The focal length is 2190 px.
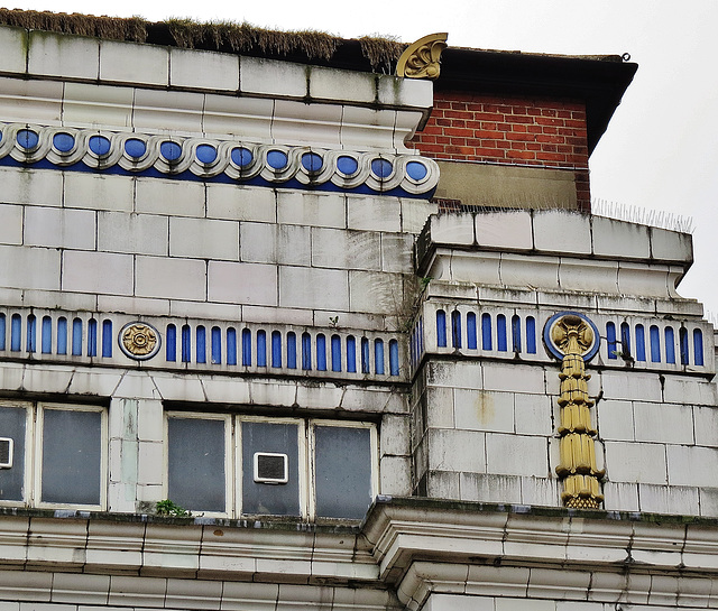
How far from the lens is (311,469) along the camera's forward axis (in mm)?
18781

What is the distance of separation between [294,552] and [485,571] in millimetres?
1583

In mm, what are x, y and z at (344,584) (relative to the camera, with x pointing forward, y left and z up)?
(17953, 115, -2292)

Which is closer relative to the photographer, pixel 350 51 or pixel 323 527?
pixel 323 527

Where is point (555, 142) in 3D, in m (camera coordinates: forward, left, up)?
(21.83, -1.96, 1.62)

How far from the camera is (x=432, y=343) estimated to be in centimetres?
1870

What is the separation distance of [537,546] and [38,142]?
233 inches

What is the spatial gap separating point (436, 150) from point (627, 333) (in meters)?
3.39

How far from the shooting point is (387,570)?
57.9 ft

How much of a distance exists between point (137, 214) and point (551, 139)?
4636mm

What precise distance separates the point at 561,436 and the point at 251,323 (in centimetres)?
288

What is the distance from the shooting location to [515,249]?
1933 cm

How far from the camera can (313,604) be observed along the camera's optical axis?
17.9m

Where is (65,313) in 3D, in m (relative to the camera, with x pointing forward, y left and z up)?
(18.81, 2.52, -0.07)

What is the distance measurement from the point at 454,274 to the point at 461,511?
2764 mm

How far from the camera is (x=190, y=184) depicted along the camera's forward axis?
1980 cm

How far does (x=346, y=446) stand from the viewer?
19000mm

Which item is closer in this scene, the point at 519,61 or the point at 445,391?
the point at 445,391

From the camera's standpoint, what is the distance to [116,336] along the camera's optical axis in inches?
742

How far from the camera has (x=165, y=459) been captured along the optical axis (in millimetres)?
18562
